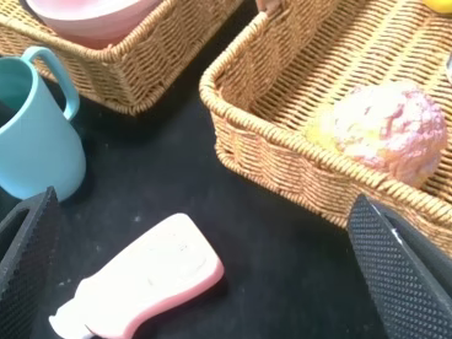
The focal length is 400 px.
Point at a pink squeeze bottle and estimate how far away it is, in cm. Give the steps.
Position in the image: (165, 270)
Opposite edges: (112, 259), (153, 316)
Size in pixels = √((153 - 112)² + (316 - 259)²) = 70 px
Real size ≈ 4.6 cm
Depth = focal length × real size / size in pixels = 400 × 4.6 / 70 = 26.3 cm
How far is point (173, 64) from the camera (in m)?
0.36
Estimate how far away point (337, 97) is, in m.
0.30
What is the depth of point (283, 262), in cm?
26.2
